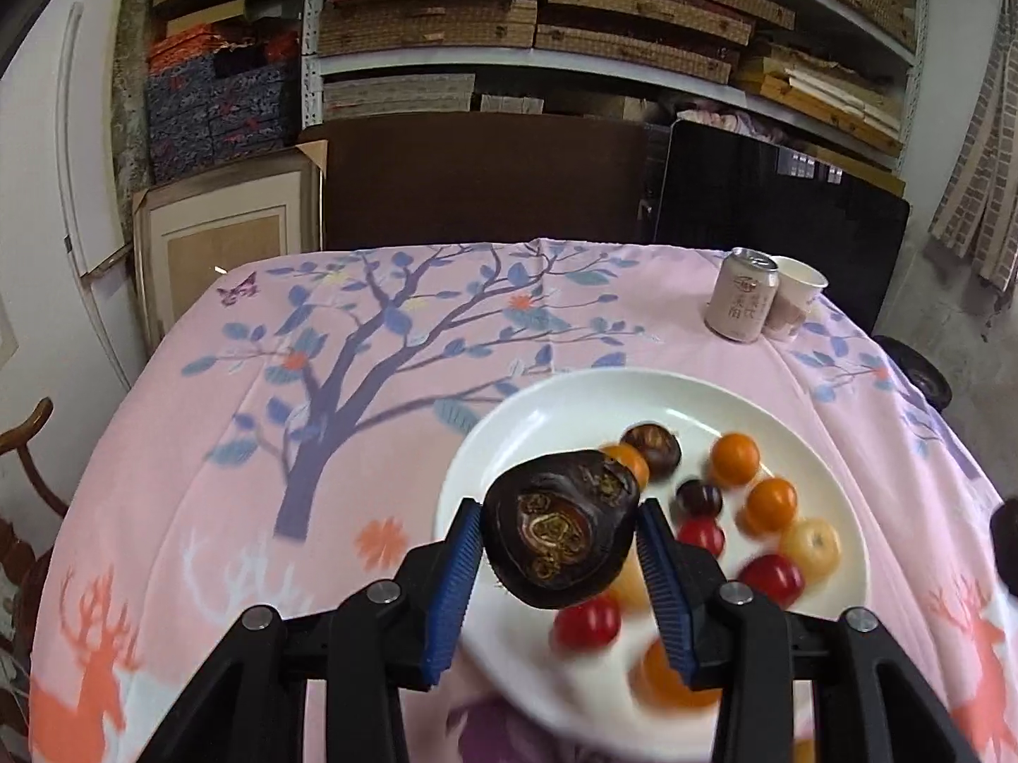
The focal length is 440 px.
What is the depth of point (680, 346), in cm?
41.7
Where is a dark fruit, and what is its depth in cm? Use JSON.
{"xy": [558, 517], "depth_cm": 11.0}
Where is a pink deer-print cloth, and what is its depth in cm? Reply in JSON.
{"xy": [276, 456], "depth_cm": 25.5}
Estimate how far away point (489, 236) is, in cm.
105.2
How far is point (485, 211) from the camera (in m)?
1.014
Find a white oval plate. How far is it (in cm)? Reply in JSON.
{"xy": [582, 698], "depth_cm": 16.2}
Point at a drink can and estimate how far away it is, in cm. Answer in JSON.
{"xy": [746, 284], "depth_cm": 39.7}
